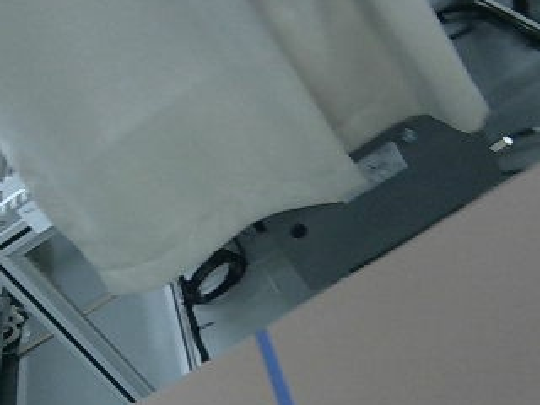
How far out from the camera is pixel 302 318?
59.1 cm

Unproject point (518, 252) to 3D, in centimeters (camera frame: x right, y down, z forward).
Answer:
(16.2, 3.3, 52.9)

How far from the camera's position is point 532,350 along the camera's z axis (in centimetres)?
46.8

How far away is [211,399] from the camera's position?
578 millimetres

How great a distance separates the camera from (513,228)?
0.546 m

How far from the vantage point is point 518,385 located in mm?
455

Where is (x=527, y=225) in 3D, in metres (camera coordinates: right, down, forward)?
(0.172, 0.016, 0.543)

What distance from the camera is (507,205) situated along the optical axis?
0.565 meters

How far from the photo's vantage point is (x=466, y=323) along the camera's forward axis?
19.97 inches

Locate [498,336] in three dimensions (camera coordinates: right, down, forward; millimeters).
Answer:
(139, 82, 487)

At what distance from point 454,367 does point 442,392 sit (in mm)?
19

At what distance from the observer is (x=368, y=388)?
50.9 cm

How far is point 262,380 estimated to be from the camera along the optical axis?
1.851ft

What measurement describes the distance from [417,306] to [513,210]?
9.6 cm
